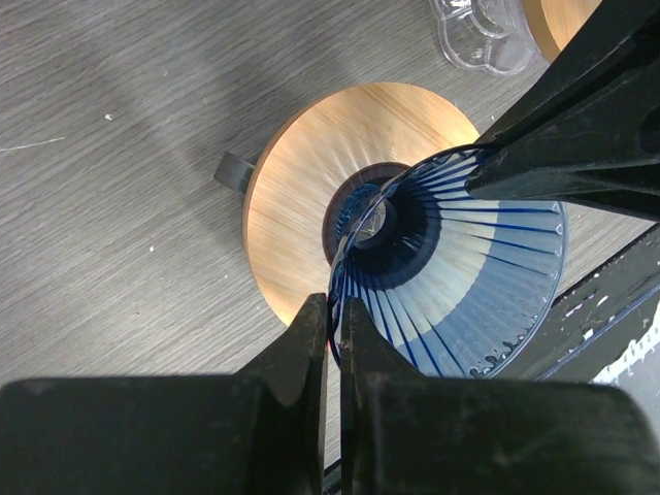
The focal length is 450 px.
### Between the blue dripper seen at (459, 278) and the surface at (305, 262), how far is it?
roughly 6.3 centimeters

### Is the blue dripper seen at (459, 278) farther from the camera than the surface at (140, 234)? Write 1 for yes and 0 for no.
0

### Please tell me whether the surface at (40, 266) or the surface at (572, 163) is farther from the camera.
the surface at (40, 266)

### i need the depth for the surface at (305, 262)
roughly 18.4 centimeters

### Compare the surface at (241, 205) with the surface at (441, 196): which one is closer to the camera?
the surface at (441, 196)

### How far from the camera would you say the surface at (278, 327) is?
roughly 29.7 centimeters

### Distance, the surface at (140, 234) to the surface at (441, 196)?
roughly 16.9 centimeters

